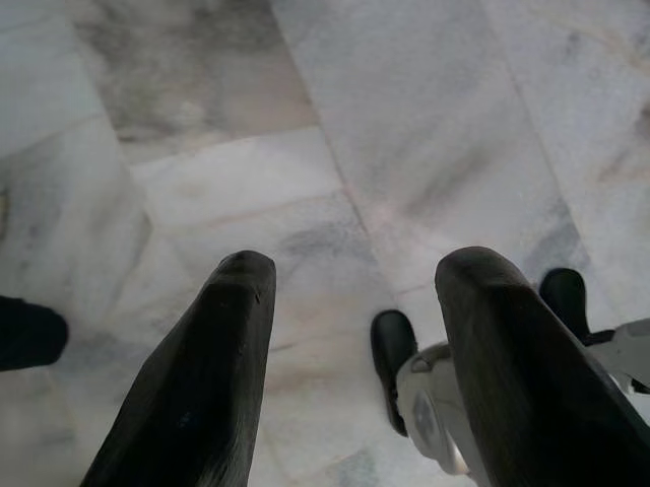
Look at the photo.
Of the two, the spot at pixel (600, 149) and the spot at pixel (631, 330), the farther is the spot at pixel (600, 149).
In this image, the depth of the spot at pixel (429, 114) is roughly 0.664 meters.
The camera's distance to the spot at pixel (397, 315) comes out to 0.640 meters.
The camera sees the spot at pixel (156, 139) at a depth of 0.683 meters.
The camera is separated from the spot at pixel (444, 62) by 0.666 meters.
